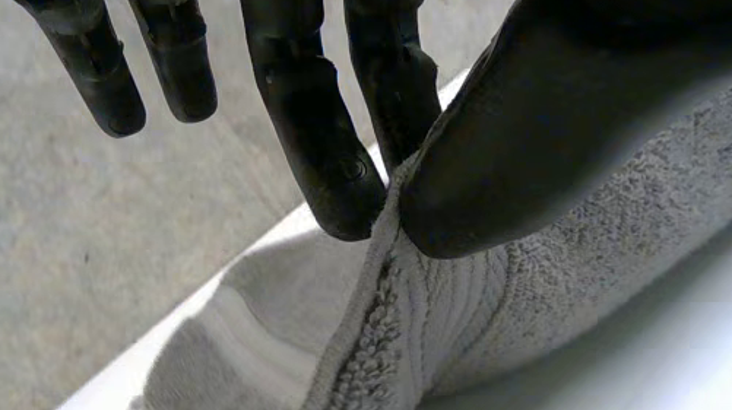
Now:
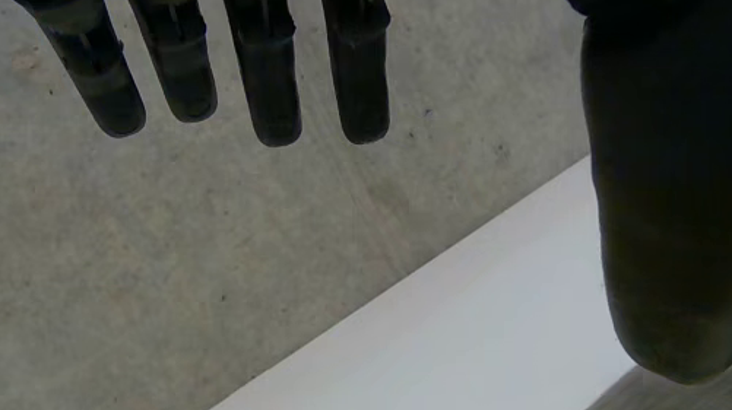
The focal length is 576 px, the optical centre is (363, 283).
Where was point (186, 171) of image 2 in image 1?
[20, 118]
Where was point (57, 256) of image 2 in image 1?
out of view
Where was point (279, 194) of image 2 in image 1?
[136, 138]
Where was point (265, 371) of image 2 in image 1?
[146, 332]
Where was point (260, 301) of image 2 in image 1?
[130, 257]
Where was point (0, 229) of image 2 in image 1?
out of view
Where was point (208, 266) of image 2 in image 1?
[63, 224]
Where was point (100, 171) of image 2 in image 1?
out of view
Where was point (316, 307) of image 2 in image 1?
[194, 257]
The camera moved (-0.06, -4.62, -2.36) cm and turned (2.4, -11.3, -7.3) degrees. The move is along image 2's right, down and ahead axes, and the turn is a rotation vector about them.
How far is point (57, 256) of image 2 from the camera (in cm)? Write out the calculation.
Match in image 1: out of view, so can't triangulate
Depth by eye ≈ 59.4 cm
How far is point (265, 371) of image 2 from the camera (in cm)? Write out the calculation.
Match in image 1: (146, 332)
Lens distortion: small
Without the rotation = (146, 332) rotated by (-2.4, 11.3, 7.3) degrees = (262, 334)
Parallax in y = 334 - 371 = -37 px
Pixels from centre = 334 - 283 = 51 px
Depth = (focal length * move down - pixels from centre * move ahead) / parallax = (576 * (-4.62) - 51 * (-2.36)) / (-37) = (-2661.12 - (-120.36)) / (-37) = -2540.76 / (-37) = 68.7 cm
